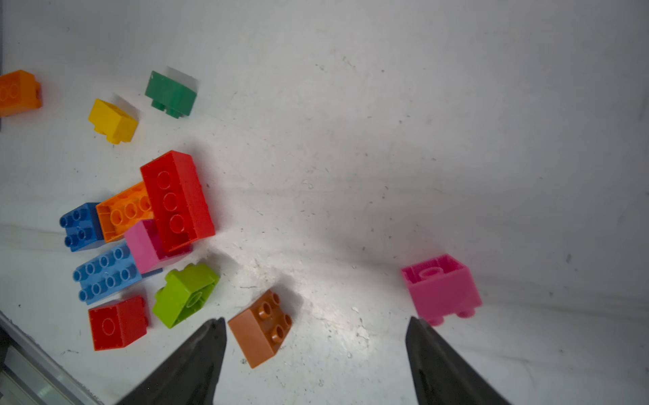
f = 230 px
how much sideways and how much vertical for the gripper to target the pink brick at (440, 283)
6.3 centimetres to the right / 0.1 centimetres up
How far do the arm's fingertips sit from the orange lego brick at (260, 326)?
~6.0 centimetres
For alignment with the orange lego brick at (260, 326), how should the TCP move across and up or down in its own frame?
3.5 centimetres to the left / 3.8 centimetres down
